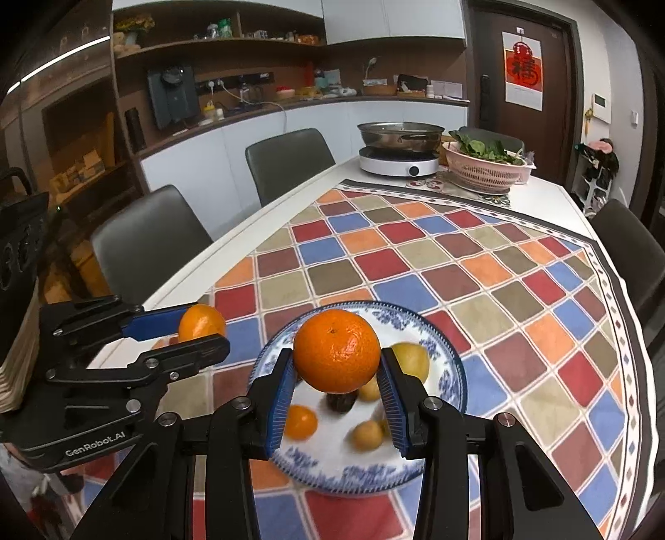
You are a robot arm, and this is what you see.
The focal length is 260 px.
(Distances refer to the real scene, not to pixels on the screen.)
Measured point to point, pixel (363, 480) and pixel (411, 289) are 24.5 cm apart.
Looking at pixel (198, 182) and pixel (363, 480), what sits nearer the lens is pixel (363, 480).
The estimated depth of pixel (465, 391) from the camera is 20.4 cm.
